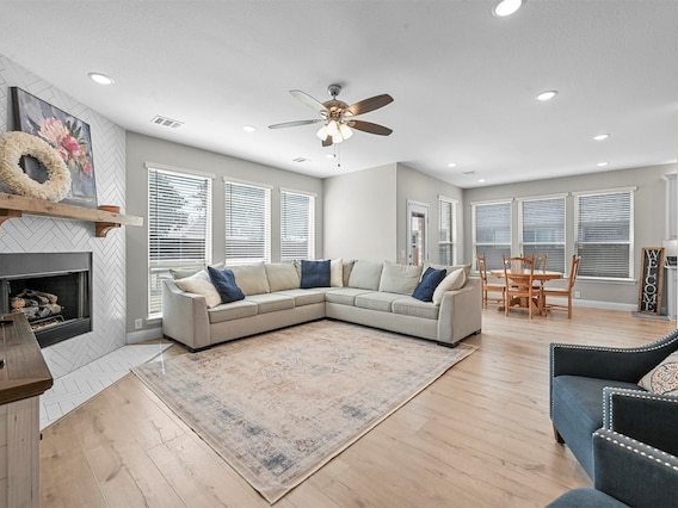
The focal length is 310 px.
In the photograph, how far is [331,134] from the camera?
2.92m

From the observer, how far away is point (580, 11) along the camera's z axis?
6.43 feet

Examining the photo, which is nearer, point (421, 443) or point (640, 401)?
point (640, 401)

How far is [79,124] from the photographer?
3.24m

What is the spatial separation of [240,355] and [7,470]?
265 cm

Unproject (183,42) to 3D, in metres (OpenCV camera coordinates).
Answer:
(-1.13, -1.54, 2.28)

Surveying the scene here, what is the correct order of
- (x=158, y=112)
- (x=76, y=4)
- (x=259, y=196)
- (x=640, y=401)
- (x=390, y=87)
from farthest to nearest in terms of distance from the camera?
(x=259, y=196)
(x=158, y=112)
(x=390, y=87)
(x=76, y=4)
(x=640, y=401)

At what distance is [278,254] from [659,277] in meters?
6.70

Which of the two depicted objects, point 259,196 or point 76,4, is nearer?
point 76,4

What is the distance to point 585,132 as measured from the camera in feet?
13.3

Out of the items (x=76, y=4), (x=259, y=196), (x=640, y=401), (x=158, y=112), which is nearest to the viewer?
(x=640, y=401)

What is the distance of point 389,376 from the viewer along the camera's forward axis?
292 cm

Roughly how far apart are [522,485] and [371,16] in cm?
282

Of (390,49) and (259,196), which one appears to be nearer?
(390,49)

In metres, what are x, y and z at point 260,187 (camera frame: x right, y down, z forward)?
(-1.39, -1.17, 5.54)

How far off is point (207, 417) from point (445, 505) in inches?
63.8

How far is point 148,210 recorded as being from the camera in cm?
419

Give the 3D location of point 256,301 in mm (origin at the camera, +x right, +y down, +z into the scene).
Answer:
(-1129, 638, 4253)

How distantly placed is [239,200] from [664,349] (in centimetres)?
513

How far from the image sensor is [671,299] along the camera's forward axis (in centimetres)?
508

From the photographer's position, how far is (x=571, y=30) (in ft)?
7.01

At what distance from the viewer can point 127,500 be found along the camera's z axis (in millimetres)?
1517

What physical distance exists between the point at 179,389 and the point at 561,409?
2754 millimetres
